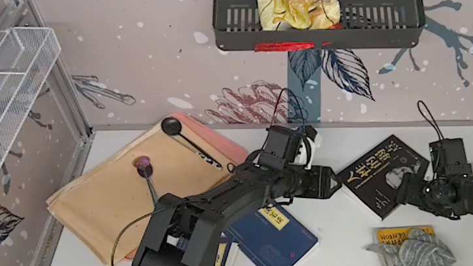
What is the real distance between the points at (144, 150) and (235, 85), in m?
0.28
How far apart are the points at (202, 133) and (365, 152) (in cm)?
41.6
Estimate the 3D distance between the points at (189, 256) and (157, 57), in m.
0.67
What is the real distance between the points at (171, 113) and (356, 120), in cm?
48.7
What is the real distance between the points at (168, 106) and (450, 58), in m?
0.72
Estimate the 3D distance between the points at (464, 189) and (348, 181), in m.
0.35
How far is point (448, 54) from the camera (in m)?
1.15
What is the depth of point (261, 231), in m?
1.03
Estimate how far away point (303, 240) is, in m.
1.00
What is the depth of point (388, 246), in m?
0.95
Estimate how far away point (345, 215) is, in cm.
105.6
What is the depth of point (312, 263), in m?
0.98
